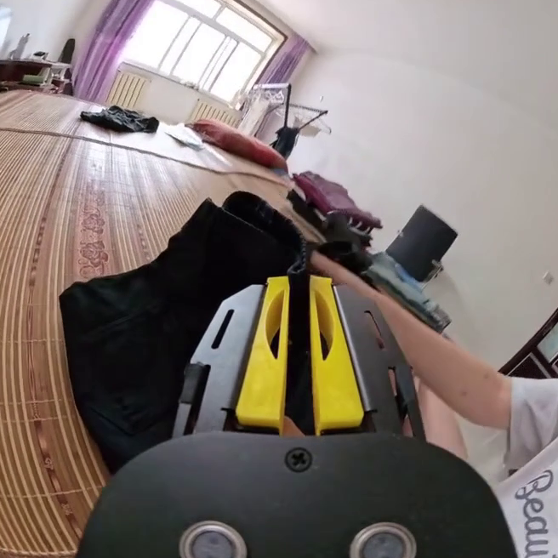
Between the surface at (233, 135) and the surface at (105, 220), the one lying at greater depth is the surface at (233, 135).
The distance from the camera to the surface at (190, 168) is 1.4 meters.
In this image, the depth of the surface at (437, 253) is roughly 3.2 meters.
The distance between the lens and the surface at (197, 197) is 1.1 meters.
Relative to the camera, the surface at (435, 260) sits at a depth of 3.3 meters.
